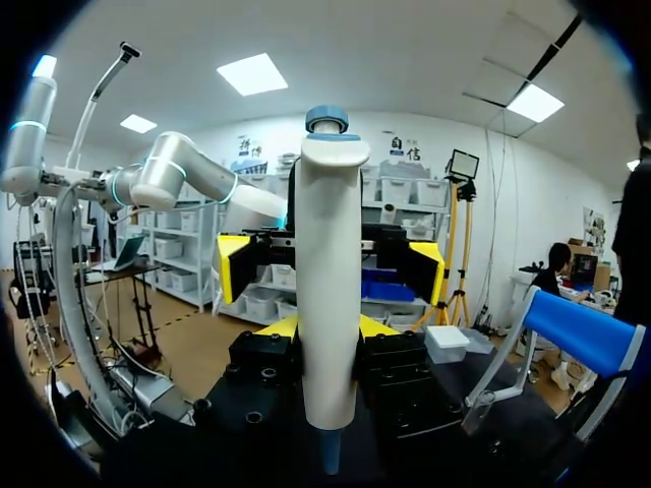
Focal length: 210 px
Which is farther away in this picture, the surface at (452, 331) or the surface at (288, 158)?

surface at (288, 158)

Estimate how far from the lens the surface at (457, 74) is. (Unit: centimeters) Roughly is fine.

129

The surface at (500, 325) — depth in centimeters? Roughly is fine.

201

How far away from the viewer does the surface at (161, 295) sit in centimeters? Roughly is fine.

234

How far is the surface at (410, 106) from me, looking through this camera in centimeters? Roughly is fine.

206

I'd like the distance from the camera to the surface at (189, 113). (Unit: centimeters) Roughly is fine.

223

